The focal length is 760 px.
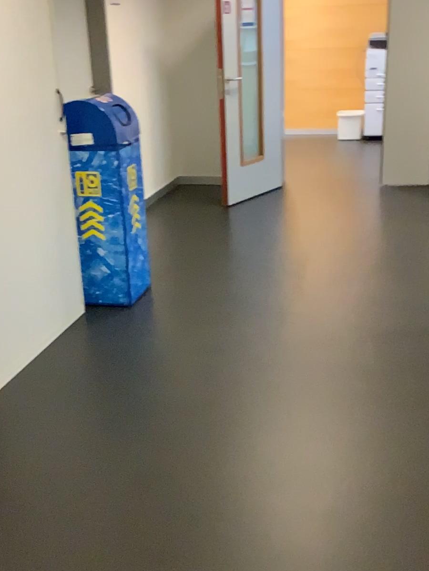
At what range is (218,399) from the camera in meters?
3.04

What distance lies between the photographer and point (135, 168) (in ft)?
13.3

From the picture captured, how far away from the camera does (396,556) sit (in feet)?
6.93

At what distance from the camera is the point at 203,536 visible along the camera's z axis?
223 centimetres

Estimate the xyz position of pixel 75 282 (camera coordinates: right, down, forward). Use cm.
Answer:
(-72, -2, 394)

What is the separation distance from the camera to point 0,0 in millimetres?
3033

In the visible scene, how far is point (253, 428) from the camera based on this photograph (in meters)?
2.81

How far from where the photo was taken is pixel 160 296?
4211mm

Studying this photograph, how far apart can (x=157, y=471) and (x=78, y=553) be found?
0.46 m

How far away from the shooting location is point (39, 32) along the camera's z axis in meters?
3.32

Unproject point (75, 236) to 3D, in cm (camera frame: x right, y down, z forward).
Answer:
(-73, -26, 399)

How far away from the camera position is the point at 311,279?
439cm

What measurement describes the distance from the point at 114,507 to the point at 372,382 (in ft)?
4.13

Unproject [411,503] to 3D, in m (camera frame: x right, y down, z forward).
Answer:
(0.61, 0.68, 2.34)

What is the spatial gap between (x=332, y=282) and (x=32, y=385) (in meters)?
1.86
